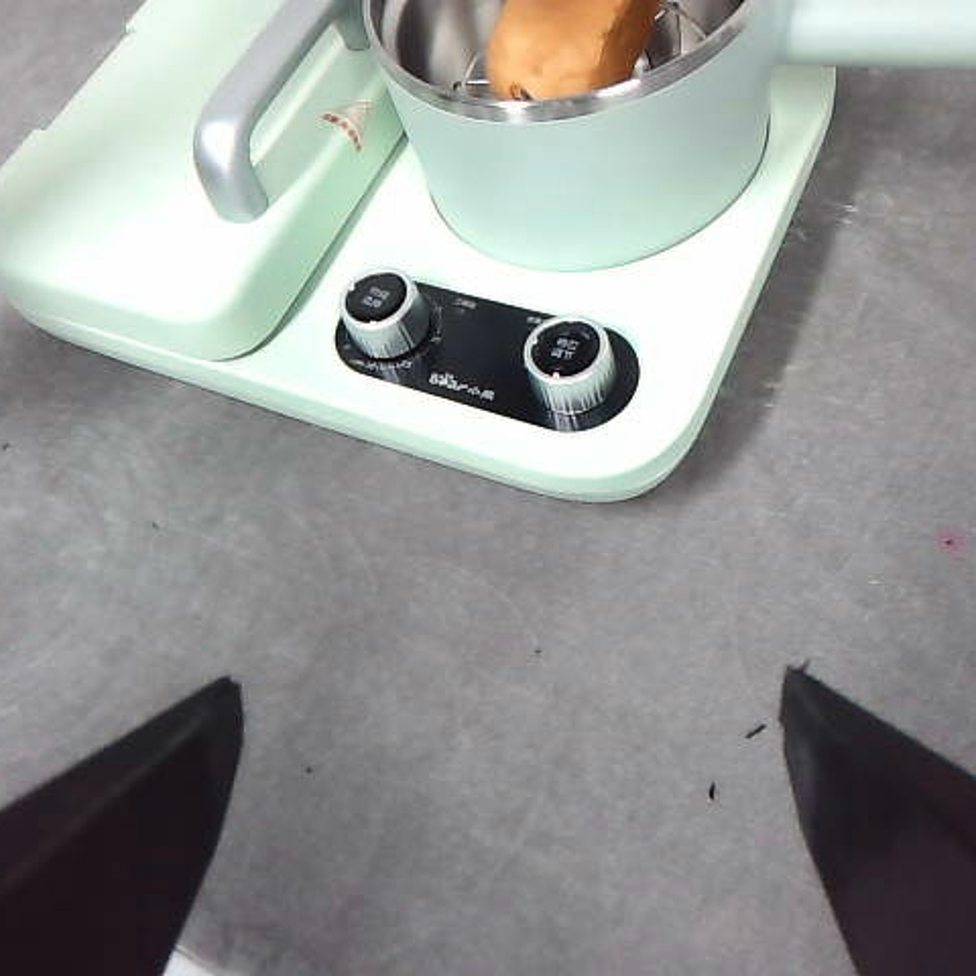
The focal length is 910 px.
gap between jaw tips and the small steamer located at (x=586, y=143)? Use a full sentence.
The straight-line distance between the gripper tips and the small steamer located at (x=586, y=143) is 9.9 in.

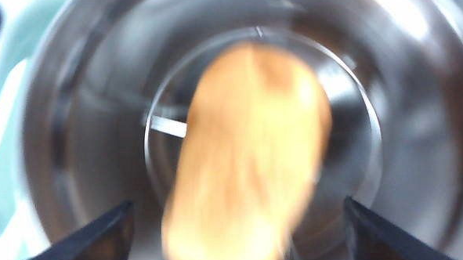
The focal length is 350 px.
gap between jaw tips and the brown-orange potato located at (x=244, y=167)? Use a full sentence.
The straight-line distance between the gripper tips and the brown-orange potato located at (x=244, y=167) is 0.6 in.

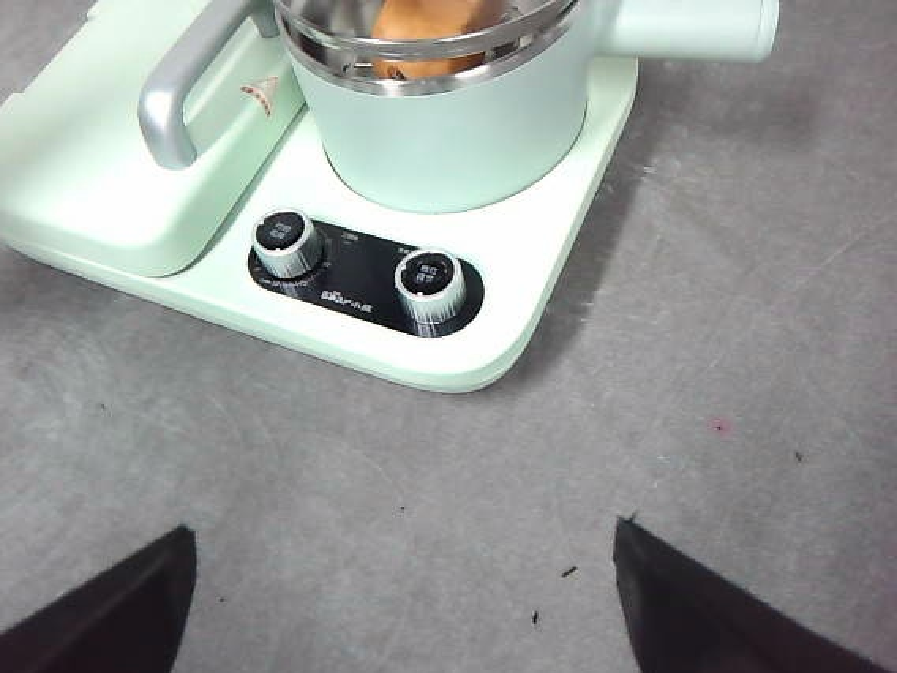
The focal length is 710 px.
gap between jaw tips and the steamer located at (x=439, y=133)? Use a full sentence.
The straight-line distance between the gripper tips and the steamer located at (x=439, y=133) is 10.1 in.

